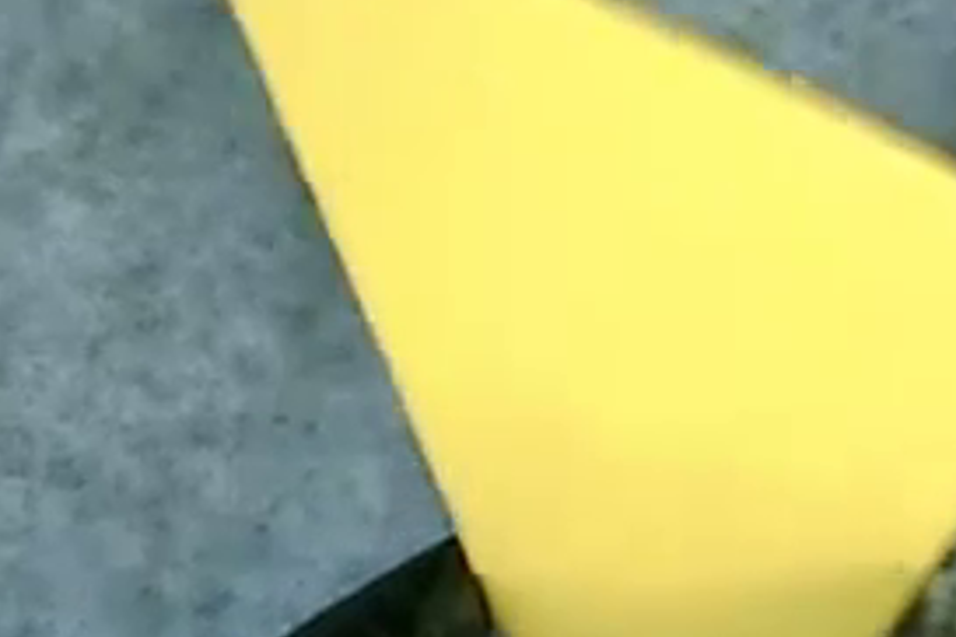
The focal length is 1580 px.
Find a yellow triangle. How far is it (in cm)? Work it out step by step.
Pixel: (656, 334)
Edge pixels: (397, 389), (948, 155)
Size in the image = sqrt((948 - 397)**2 + (389 - 155)**2) = 599 px
Actual size ~ 4.1 cm
Depth = focal length * actual size / size in the image = 1580 * 4.1 / 599 = 10.8 cm
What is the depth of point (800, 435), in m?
0.110
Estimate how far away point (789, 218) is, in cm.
10.4
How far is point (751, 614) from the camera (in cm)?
11.6
